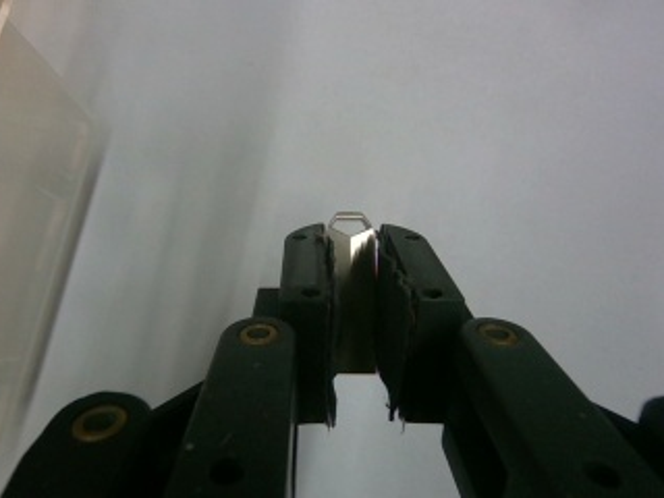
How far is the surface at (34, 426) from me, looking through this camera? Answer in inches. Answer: 6.2 inches
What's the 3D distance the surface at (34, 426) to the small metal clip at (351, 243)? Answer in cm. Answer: 14.4 centimetres
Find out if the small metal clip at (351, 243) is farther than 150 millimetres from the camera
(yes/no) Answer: No
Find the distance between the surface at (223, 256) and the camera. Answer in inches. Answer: 6.7 inches
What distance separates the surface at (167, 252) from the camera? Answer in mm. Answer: 171 millimetres
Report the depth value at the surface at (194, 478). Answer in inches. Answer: 1.8 inches
